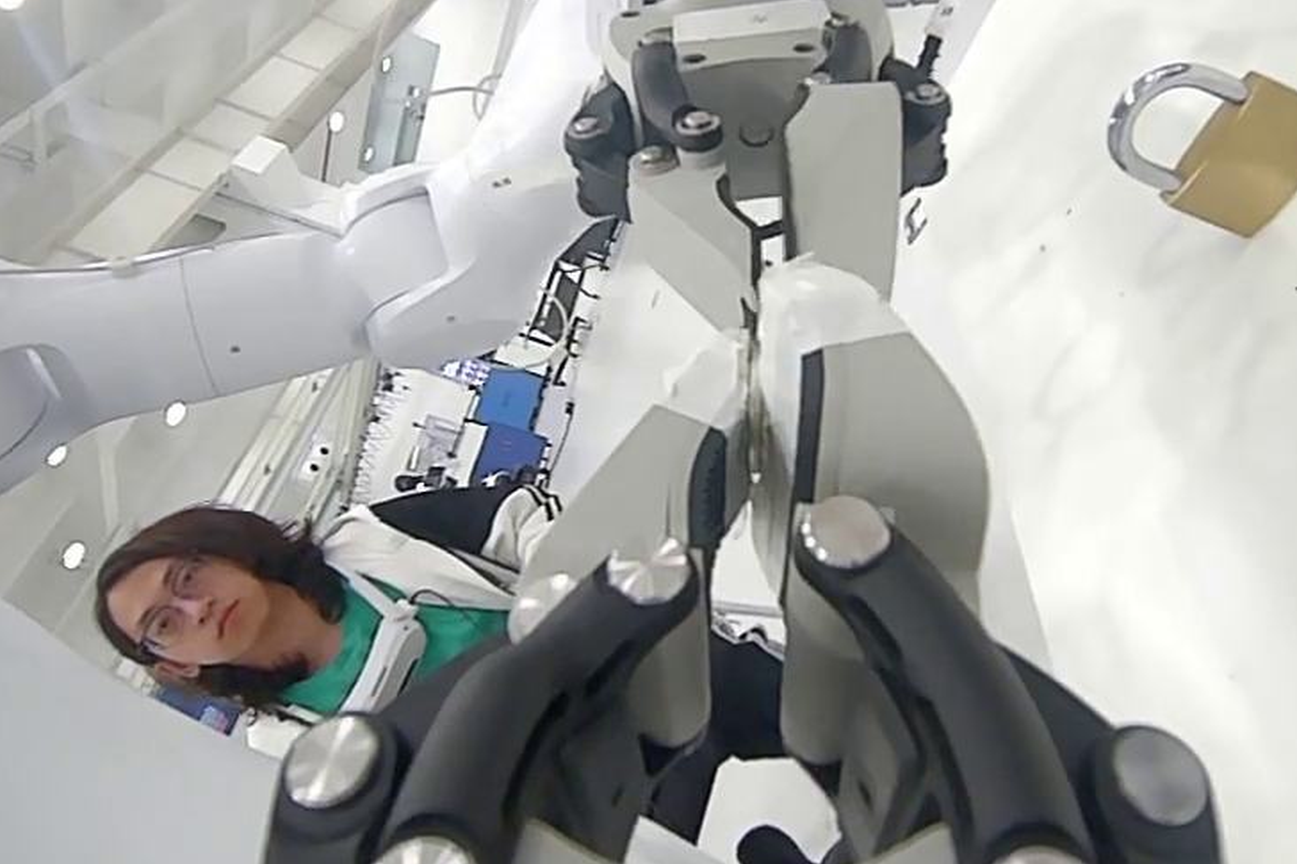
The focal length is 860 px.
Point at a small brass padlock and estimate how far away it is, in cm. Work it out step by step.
Pixel: (1262, 136)
Edges: (1181, 211), (1249, 74)
Apparent size = √((1249 − 1181)² + (211 − 74)²) = 153 px
True size ≈ 4.4 cm
Depth = focal length × true size ÷ apparent size = 860 × 4.4 ÷ 153 = 24.7 cm
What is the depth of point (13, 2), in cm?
359.4
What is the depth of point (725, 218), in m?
0.175
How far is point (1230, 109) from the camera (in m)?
0.251
